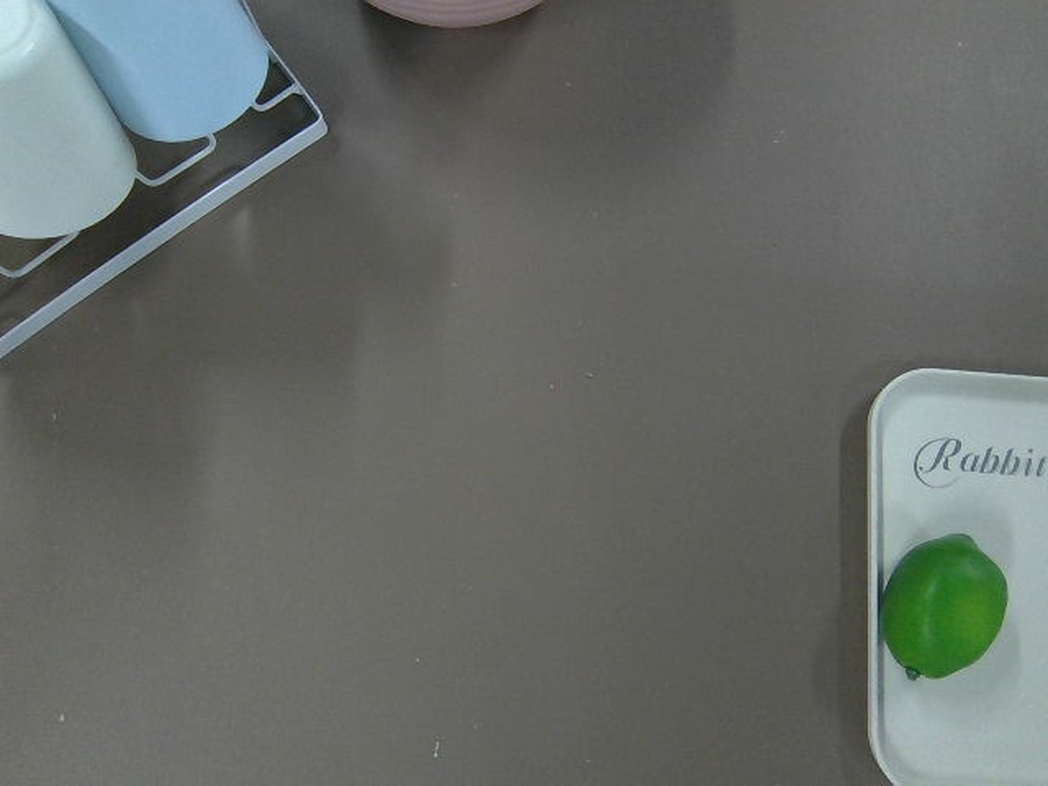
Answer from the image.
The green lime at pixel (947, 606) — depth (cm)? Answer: 35.4cm
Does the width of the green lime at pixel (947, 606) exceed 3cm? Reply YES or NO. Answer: YES
